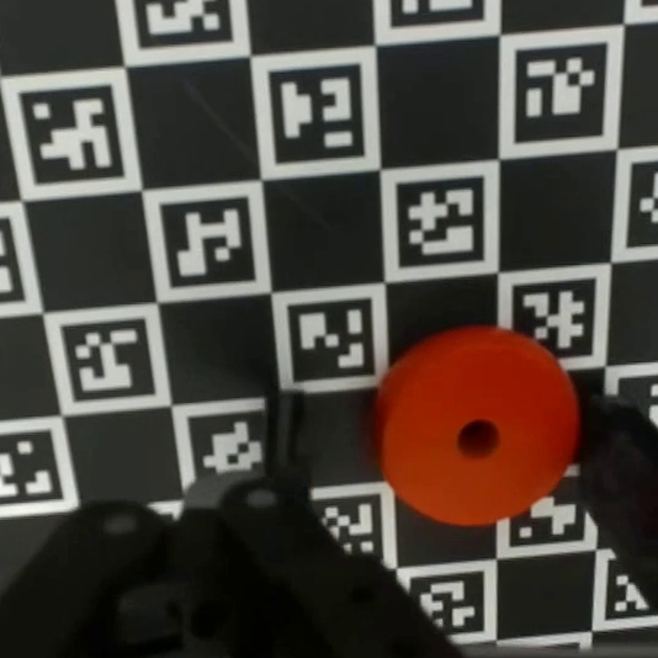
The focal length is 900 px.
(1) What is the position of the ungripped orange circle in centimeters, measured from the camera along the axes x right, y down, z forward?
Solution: (3.3, 1.3, 15.6)
